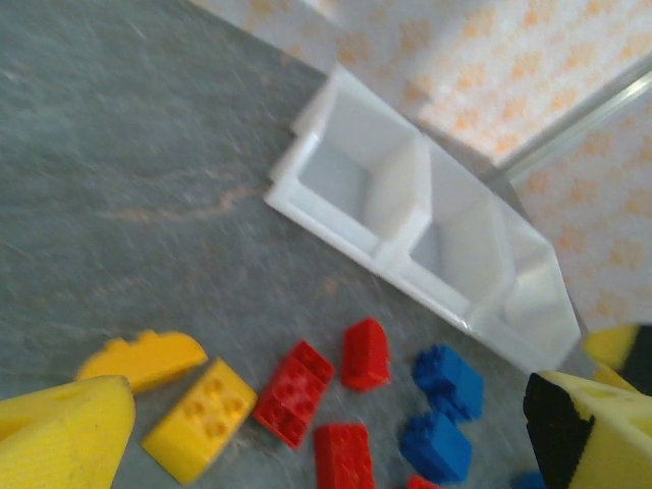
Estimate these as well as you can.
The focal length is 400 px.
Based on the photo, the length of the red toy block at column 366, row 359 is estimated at five centimetres.
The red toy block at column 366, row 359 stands three centimetres high.
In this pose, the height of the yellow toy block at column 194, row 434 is two centimetres.
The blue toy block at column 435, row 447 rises three centimetres from the work surface.
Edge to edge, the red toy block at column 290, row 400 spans three centimetres.
